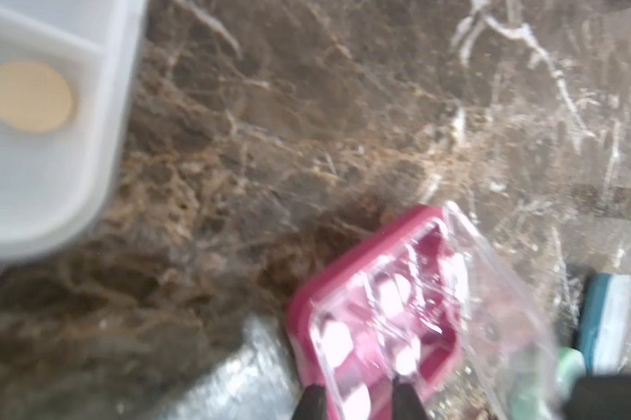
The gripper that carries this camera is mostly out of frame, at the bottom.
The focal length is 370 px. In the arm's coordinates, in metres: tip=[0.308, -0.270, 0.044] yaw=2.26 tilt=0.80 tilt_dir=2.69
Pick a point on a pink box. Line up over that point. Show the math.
Pink box: pixel (374, 317)
Where the gripper would land: (309, 368)
Error right in the picture ≈ 0.026 m
Error up in the picture ≈ 0.007 m
Picture right, in the arm's axes = (cos(yaw), sin(yaw)) = (cos(2.26), sin(2.26)) = (-0.636, 0.772)
Picture up, in the arm's axes = (-sin(yaw), cos(yaw)) = (-0.772, -0.636)
Move = error right × picture right + error up × picture up = 0.026 × (-0.636, 0.772) + 0.007 × (-0.772, -0.636) = (-0.022, 0.016) m
Goal = tip + move = (0.308, -0.270) + (-0.022, 0.016) = (0.286, -0.254) m
Distance to move = √((-0.022)² + 0.016²) = 0.027 m
Lined up before the move (within 0.02 m)? 0.027 ≥ 0.02, so no
